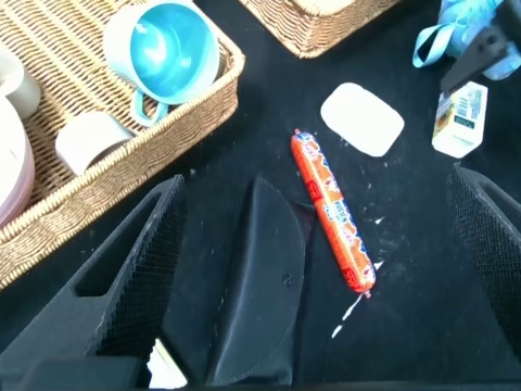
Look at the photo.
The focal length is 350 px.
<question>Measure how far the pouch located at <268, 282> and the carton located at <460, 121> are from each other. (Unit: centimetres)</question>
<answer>26.7 cm.</answer>
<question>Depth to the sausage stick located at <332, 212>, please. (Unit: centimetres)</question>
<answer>32.5 cm.</answer>
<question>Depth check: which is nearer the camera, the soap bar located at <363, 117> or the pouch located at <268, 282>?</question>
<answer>The pouch.</answer>
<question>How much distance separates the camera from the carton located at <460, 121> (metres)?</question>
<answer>0.374 m.</answer>
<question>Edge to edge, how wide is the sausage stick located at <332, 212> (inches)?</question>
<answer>1.1 in.</answer>
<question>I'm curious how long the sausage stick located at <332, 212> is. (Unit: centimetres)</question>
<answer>16.9 cm.</answer>
